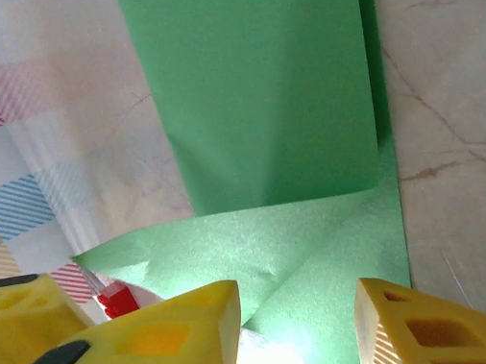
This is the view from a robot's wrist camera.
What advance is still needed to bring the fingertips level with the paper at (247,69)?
about 0.03 meters
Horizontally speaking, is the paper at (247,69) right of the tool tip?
no
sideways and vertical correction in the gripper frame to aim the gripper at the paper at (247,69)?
0.01 meters to the left and 0.05 meters up
